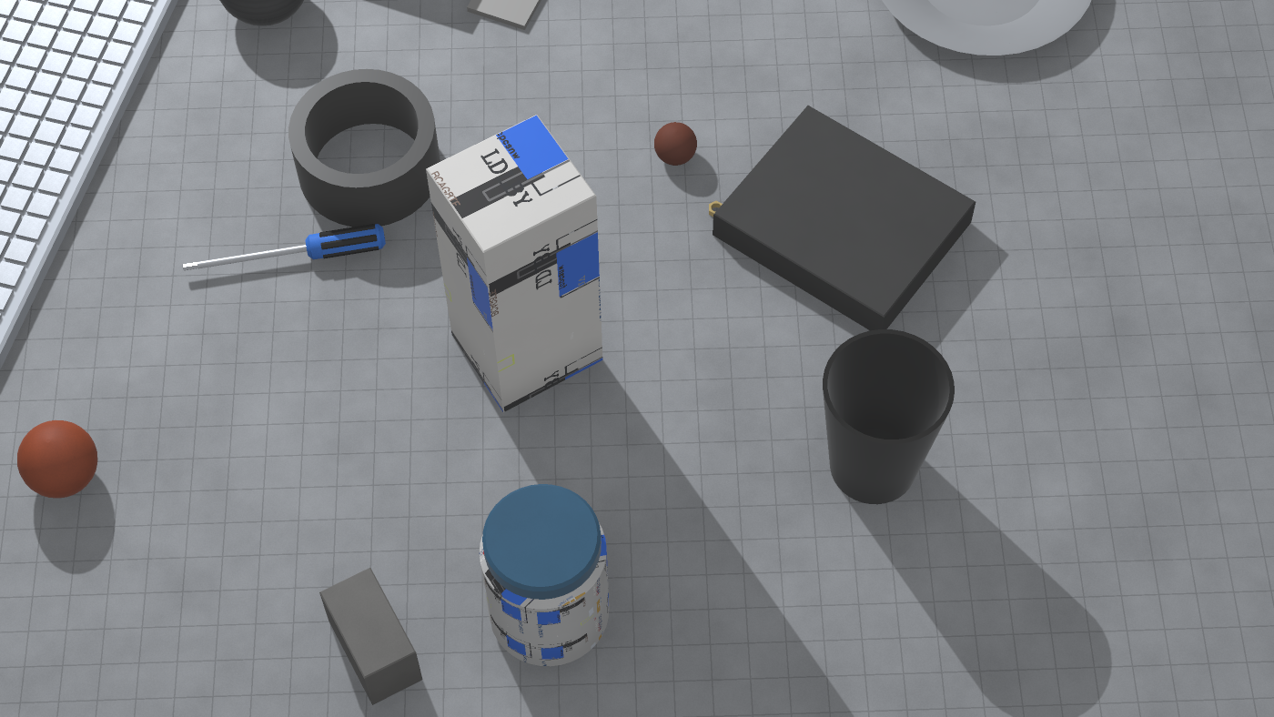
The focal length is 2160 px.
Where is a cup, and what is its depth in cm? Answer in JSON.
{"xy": [884, 405], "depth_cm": 136.0}
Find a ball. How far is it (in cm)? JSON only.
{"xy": [675, 144], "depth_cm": 146.7}
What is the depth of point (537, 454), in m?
1.379
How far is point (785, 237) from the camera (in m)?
1.429
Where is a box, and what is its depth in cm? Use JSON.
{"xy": [519, 260], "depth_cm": 125.7}
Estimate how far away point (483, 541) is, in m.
1.227
